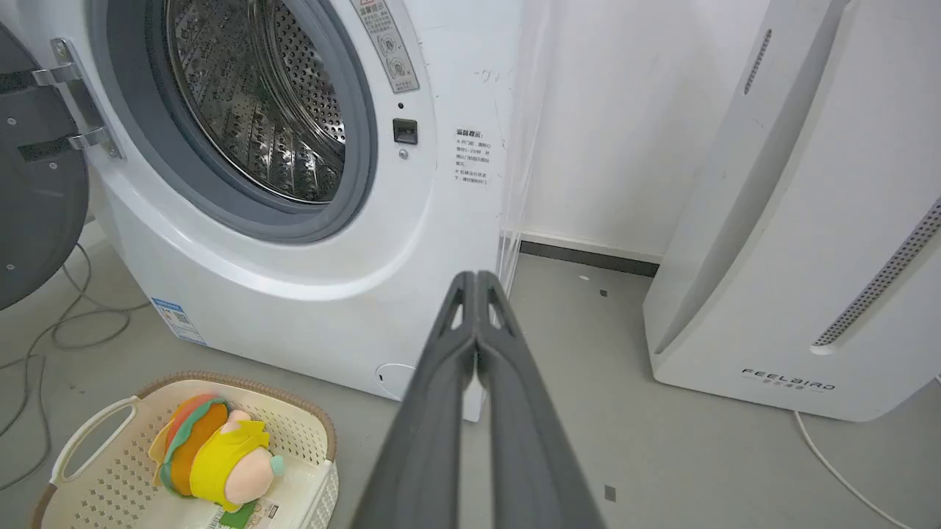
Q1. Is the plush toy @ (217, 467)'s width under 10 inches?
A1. yes

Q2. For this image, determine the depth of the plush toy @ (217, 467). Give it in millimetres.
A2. From the viewpoint of this photo, the plush toy @ (217, 467) is 446 millimetres away.

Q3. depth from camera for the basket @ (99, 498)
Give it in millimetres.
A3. The basket @ (99, 498) lies at roughly 426 millimetres from the camera.

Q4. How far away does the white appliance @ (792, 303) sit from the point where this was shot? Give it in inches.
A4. Seen from the camera, the white appliance @ (792, 303) lies at a depth of 18.9 inches.

